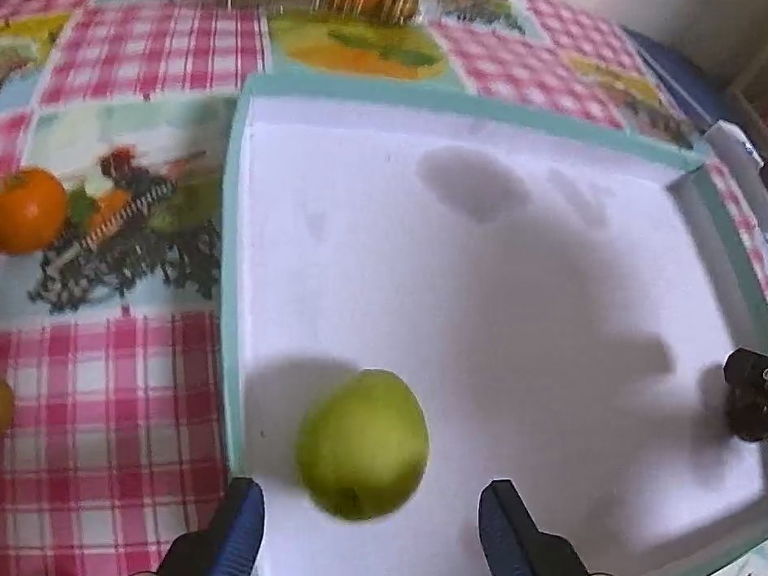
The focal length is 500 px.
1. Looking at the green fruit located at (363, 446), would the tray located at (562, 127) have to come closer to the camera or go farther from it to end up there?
closer
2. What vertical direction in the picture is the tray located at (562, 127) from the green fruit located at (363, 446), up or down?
up
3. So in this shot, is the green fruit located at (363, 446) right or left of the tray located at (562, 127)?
left
